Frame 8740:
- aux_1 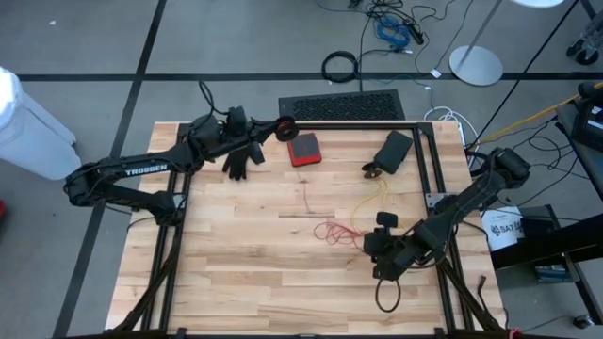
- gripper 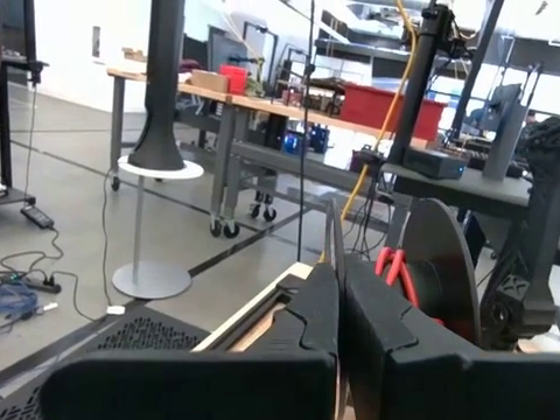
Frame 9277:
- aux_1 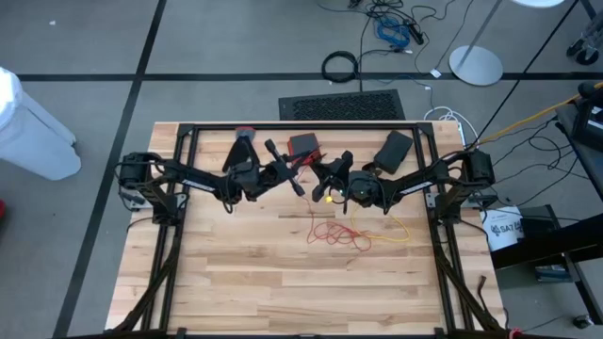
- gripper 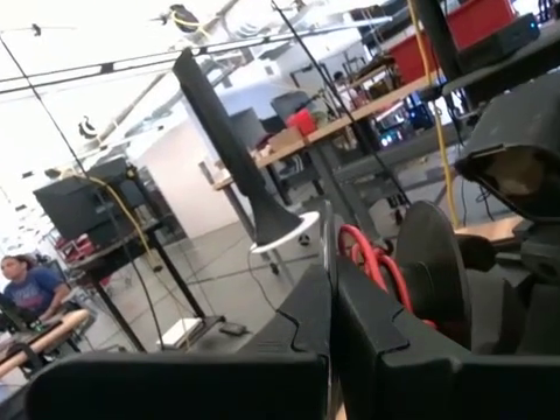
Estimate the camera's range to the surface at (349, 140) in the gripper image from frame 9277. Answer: around 9.2 feet
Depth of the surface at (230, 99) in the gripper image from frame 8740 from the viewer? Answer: around 7.8 feet
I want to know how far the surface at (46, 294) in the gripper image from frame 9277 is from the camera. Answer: around 7.9 feet
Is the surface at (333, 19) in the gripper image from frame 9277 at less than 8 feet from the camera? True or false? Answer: false
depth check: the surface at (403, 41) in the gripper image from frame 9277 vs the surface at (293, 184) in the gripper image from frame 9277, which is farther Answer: the surface at (293, 184) in the gripper image from frame 9277
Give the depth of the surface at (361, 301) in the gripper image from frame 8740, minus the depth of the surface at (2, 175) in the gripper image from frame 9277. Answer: -15.0 feet
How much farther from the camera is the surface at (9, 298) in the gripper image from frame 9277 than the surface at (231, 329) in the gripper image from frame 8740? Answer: 5.3 feet
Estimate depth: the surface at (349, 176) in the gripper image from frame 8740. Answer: around 7.0 feet
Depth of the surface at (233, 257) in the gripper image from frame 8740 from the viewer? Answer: around 8.1 feet
